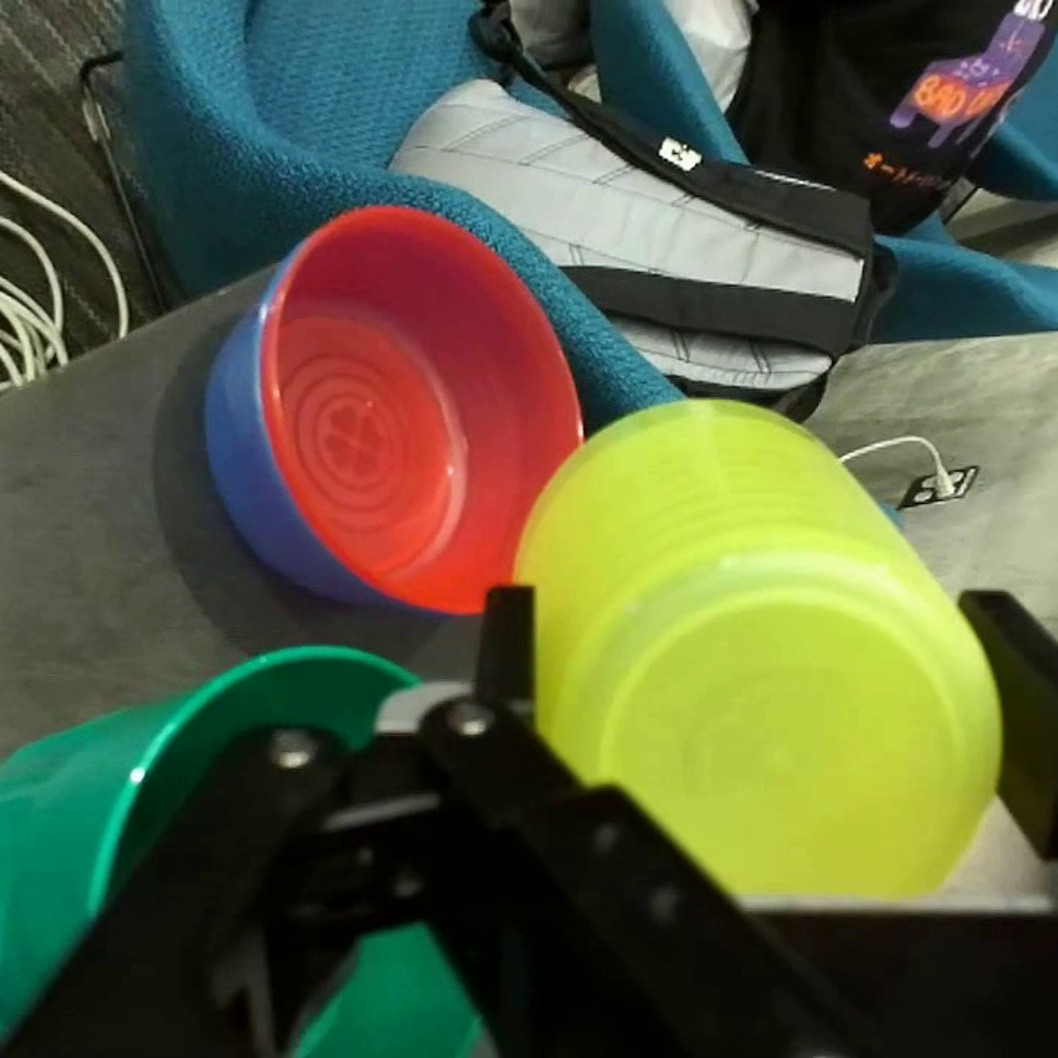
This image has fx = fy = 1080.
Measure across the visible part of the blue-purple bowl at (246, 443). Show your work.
Physical span ≈ 11.8 cm
Edges: (298, 585), (481, 243)
Span in pixels = √((481 - 298)² + (585 - 243)²) = 388 px
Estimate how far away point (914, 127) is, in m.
1.316
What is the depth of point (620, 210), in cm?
100.5
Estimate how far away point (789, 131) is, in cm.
135.6
